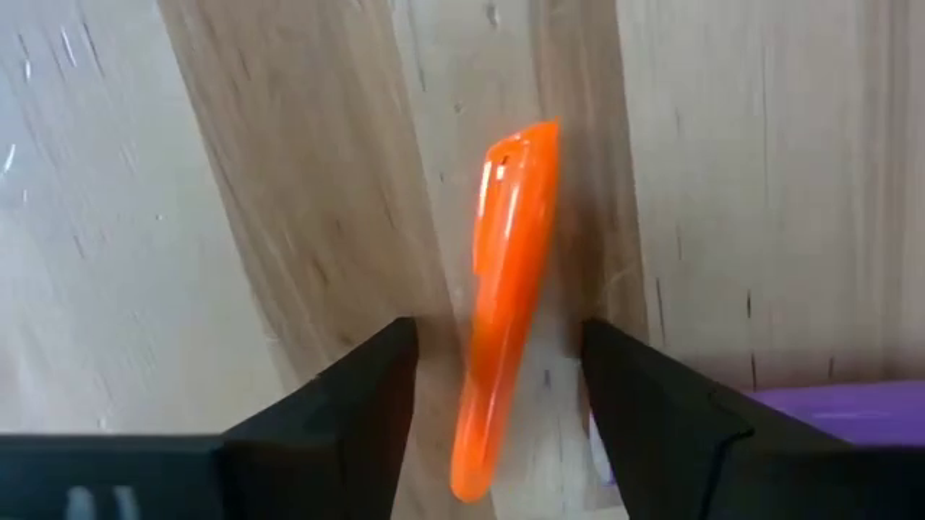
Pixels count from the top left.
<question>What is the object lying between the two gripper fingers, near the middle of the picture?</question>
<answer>An orange pen or marker</answer>
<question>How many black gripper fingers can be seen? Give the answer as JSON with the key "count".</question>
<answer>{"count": 2}</answer>
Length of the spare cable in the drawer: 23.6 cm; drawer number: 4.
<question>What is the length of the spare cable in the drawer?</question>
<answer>The spare cable in the drawer is 23.6 cm long.</answer>
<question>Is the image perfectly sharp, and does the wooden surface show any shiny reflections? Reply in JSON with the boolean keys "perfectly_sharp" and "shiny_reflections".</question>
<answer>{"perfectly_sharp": false, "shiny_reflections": true}</answer>
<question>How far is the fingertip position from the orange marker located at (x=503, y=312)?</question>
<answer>From the end effector fingertips to the orange marker located at (x=503, y=312) it is 0.021 metres.</answer>
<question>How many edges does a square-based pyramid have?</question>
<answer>Eight edges</answer>
